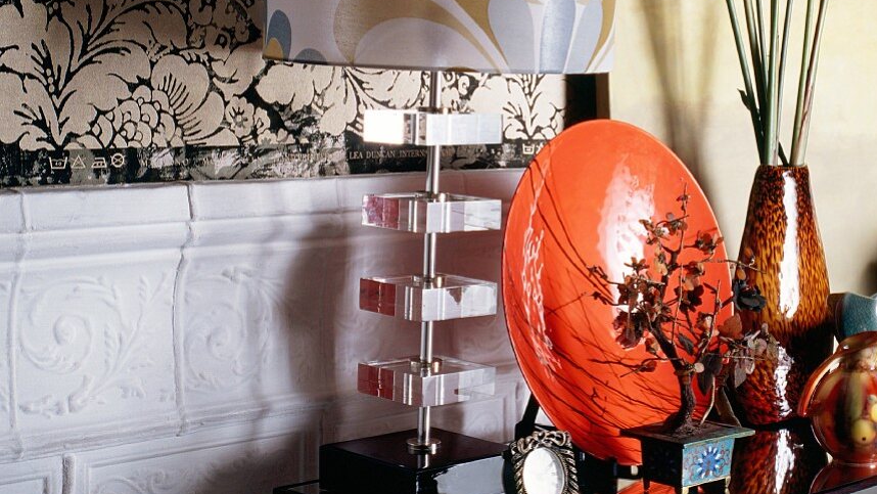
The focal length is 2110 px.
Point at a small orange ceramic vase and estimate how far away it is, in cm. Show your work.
Location: (855, 401)
Endpoints: (854, 333), (856, 465)
Apparent size = √((856 − 854)² + (465 − 333)²) = 132 px
Physical size ≈ 13.6 cm
Distance from the camera = focal length × physical size / apparent size = 2110 × 13.6 / 132 = 217.4 cm
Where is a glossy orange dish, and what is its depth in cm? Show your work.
Location: (560, 284)
Endpoints: (587, 450), (601, 123)
Apparent size = √((601 − 587)² + (450 − 123)²) = 327 px
Physical size ≈ 34.7 cm
Distance from the camera = focal length × physical size / apparent size = 2110 × 34.7 / 327 = 223.9 cm
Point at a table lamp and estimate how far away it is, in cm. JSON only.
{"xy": [437, 5], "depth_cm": 192.7}
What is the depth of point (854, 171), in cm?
273.6
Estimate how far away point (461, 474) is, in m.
2.050
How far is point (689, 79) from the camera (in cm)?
254.4
